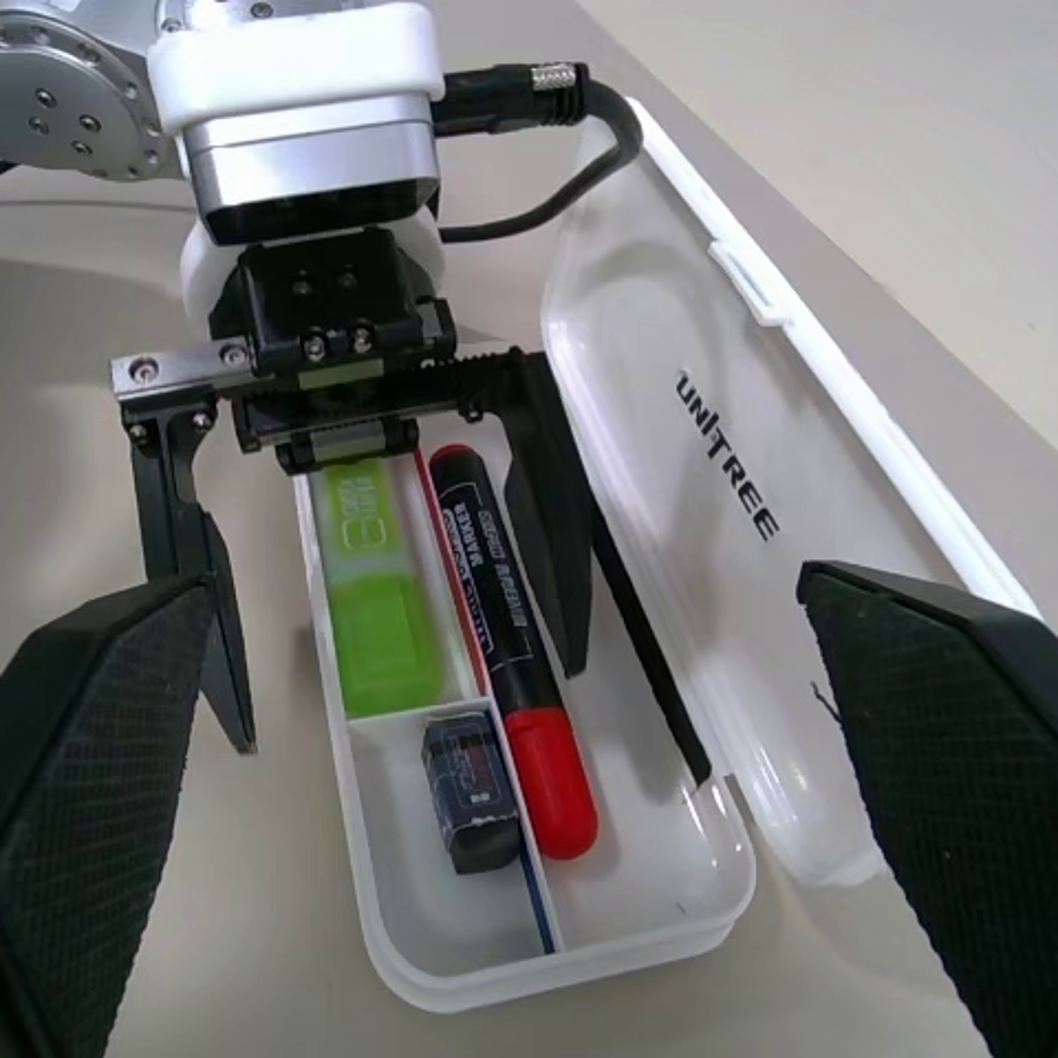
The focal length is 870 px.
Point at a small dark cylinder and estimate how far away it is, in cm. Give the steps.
Pixel: (470, 790)
Edges: (451, 713), (490, 869)
Apparent size = sqrt((490 - 451)^2 + (869 - 713)^2) = 161 px
Real size: about 3.6 cm
Distance from the camera = focal length * real size / apparent size = 870 * 3.6 / 161 = 19.5 cm
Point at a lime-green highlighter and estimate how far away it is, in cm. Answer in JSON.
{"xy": [375, 583], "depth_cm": 22.9}
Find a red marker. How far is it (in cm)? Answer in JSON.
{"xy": [508, 640], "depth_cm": 21.7}
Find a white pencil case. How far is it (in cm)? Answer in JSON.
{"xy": [622, 944], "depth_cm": 17.5}
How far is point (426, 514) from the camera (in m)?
0.25
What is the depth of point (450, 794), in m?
0.19
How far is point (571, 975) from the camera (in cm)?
17.5
